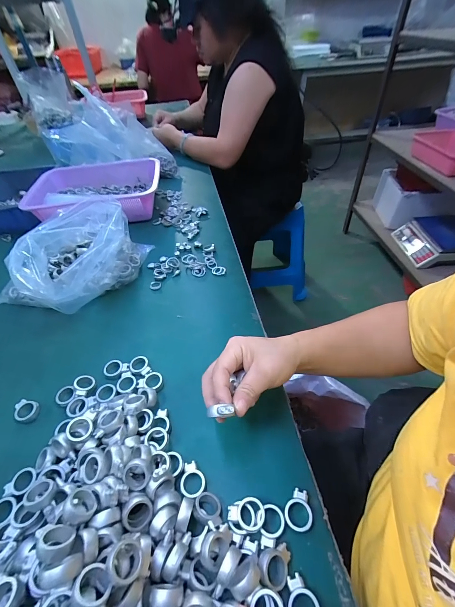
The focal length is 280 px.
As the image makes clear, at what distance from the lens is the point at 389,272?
1.558 m

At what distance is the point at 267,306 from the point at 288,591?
1195mm

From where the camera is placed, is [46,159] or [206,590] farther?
[46,159]

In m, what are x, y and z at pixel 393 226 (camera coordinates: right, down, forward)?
(0.810, -0.377, 1.366)

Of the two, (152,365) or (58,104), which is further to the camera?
(58,104)

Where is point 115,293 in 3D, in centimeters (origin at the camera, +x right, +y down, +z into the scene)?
(-20.8, -1.8, 52.0)

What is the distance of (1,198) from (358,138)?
2429mm

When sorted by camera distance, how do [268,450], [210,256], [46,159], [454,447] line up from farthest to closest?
[46,159] → [210,256] → [268,450] → [454,447]

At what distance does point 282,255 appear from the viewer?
5.546ft

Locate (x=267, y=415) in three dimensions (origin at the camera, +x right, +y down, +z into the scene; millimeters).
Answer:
(50, 140, 348)

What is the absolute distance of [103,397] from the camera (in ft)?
1.195

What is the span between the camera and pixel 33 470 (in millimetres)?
308

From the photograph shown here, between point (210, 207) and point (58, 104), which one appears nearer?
point (210, 207)

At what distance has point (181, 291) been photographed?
513 mm

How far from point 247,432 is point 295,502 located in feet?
0.283

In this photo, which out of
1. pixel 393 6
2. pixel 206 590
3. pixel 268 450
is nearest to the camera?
pixel 206 590

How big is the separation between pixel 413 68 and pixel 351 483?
1.907 metres

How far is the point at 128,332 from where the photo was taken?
44.4cm

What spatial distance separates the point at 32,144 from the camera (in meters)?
1.183

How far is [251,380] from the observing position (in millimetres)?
287

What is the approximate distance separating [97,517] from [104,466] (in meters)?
0.043

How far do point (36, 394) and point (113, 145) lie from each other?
0.684 metres

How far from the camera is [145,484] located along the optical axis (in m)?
0.267
